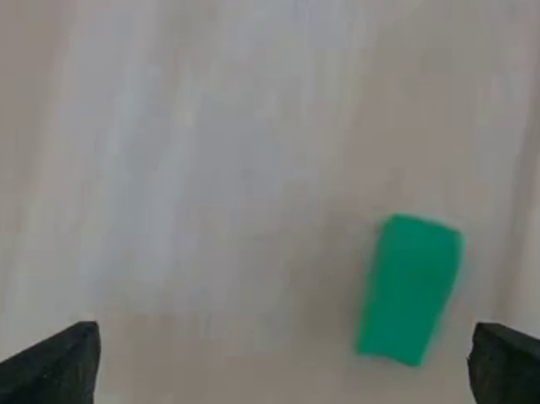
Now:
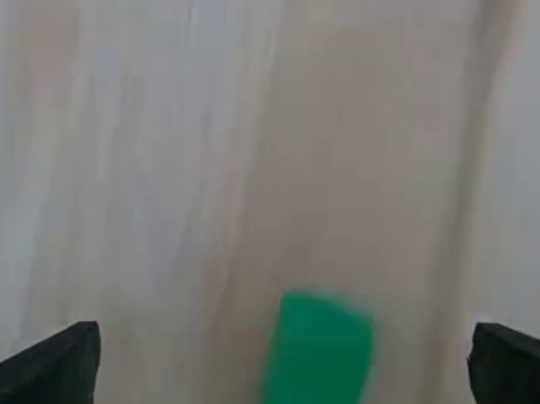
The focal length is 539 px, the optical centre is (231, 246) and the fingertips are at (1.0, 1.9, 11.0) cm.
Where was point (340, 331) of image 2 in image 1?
[431, 245]
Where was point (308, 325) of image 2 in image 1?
[405, 241]
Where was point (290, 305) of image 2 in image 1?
[389, 226]
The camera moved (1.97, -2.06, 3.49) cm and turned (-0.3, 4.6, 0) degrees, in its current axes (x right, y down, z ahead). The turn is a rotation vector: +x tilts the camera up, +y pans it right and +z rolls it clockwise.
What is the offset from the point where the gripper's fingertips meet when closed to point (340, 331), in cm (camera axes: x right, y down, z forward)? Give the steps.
Match in image 1: (431, 245)
Lens distortion: small
With the camera's turn undone = (431, 245) rotated by (0.3, -4.6, 0) degrees = (383, 242)
Disparity in y = 242 - 331 = -89 px
Pixels from centre = 242 - 246 = -4 px
Depth = (focal length * move down - pixels from centre * move ahead) / disparity = (539 * (-2.06) - (-4) * 3.49) / (-89) = (-1110.34 - (-13.96)) / (-89) = -1096.38 / (-89) = 12.3 cm
Right of the camera = (x - centre x) * depth / focal length = (340 - 231) * 12.3 / 539 = 2.5 cm
Down from the camera = (y - centre y) * depth / focal length = (331 - 246) * 12.3 / 539 = 1.9 cm
Offset = (right, down, depth) - fingertips = (2.5, 1.9, 12.3) - (1.0, 1.9, 11.0) = (1.5, 0.0, 1.3) cm
Would closing now pinch that exact spot? maybe
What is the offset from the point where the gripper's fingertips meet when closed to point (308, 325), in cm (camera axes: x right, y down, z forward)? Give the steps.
Match in image 1: (405, 241)
Lens distortion: small
With the camera's turn undone = (405, 241) rotated by (0.3, -4.6, 0) degrees = (358, 238)
Disparity in y = 238 - 325 = -87 px
Pixels from centre = 238 - 246 = -8 px
Depth = (focal length * move down - pixels from centre * move ahead) / disparity = (539 * (-2.06) - (-8) * 3.49) / (-87) = (-1110.34 - (-27.92)) / (-87) = -1082.42 / (-87) = 12.4 cm
Right of the camera = (x - centre x) * depth / focal length = (308 - 231) * 12.4 / 539 = 1.8 cm
Down from the camera = (y - centre y) * depth / focal length = (325 - 246) * 12.4 / 539 = 1.8 cm
Offset = (right, down, depth) - fingertips = (1.8, 1.8, 12.4) - (1.0, 1.9, 11.0) = (0.8, -0.1, 1.4) cm
Would closing now pinch that exact spot? maybe
